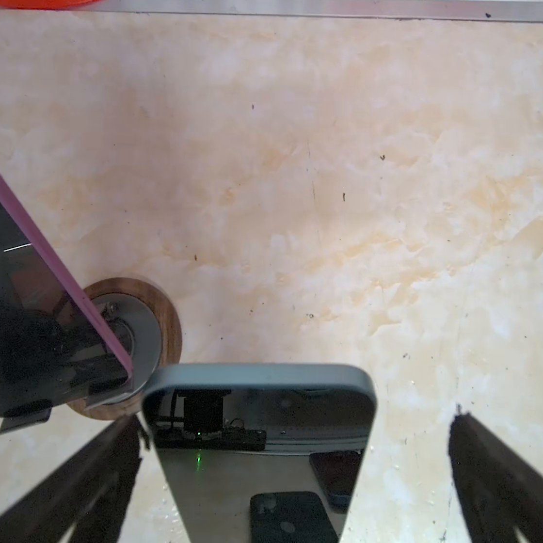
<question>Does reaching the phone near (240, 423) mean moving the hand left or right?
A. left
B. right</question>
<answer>A</answer>
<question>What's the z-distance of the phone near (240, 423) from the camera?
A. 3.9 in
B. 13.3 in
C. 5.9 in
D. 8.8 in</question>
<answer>A</answer>
